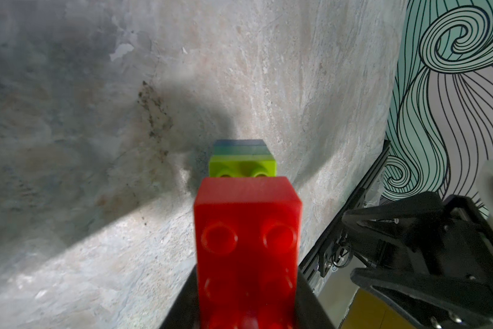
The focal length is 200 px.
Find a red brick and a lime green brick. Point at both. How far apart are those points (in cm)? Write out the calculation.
Red brick: pixel (247, 239), depth ≈ 6.4 cm
Lime green brick: pixel (242, 166), depth ≈ 11.3 cm
Offset across the image ≈ 1.9 cm
Depth offset = 11.3 − 6.4 = 4.9 cm
Distance = √(offset across the image² + depth offset²) = √(1.9² + 4.9²) = 5.3 cm
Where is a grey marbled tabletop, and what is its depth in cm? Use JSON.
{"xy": [84, 98], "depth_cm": 8.6}
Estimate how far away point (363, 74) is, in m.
0.304
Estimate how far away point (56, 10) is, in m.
0.075
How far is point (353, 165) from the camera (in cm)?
37.2
